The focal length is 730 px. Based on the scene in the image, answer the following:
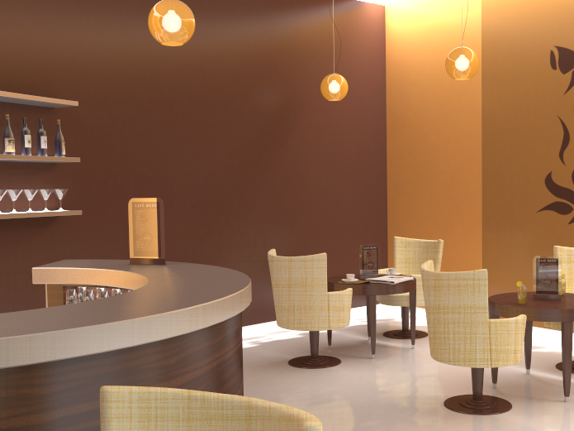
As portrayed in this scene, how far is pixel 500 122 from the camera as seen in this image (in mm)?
7682

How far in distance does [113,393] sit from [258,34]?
250 inches

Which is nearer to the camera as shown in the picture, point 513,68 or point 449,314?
point 449,314

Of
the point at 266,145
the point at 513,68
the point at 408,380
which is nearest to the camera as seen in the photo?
the point at 408,380

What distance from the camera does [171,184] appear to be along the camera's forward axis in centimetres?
715

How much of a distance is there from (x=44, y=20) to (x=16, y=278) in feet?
6.75

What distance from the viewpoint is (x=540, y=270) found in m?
5.54

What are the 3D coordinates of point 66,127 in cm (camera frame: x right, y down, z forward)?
(-182, -72, 620)

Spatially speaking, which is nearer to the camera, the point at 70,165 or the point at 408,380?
the point at 408,380

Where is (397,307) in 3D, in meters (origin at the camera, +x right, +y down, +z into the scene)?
(1.41, 1.16, 9.22)

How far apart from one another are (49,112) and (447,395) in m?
3.85

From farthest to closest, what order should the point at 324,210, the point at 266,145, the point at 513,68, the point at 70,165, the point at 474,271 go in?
the point at 324,210 > the point at 266,145 > the point at 513,68 > the point at 70,165 > the point at 474,271

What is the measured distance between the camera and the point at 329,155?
8.59 m

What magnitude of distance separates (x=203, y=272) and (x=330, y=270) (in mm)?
4639

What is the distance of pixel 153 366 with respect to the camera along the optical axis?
2.80 meters

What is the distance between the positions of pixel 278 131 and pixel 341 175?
104 cm

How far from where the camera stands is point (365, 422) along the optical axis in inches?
190

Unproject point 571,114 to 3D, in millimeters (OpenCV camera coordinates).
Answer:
(2759, -980, 6981)

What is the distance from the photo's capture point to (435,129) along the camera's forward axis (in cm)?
844

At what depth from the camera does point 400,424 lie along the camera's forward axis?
4.75m

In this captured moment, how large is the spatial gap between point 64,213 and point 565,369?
3.96m

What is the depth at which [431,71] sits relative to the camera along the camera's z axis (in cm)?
846
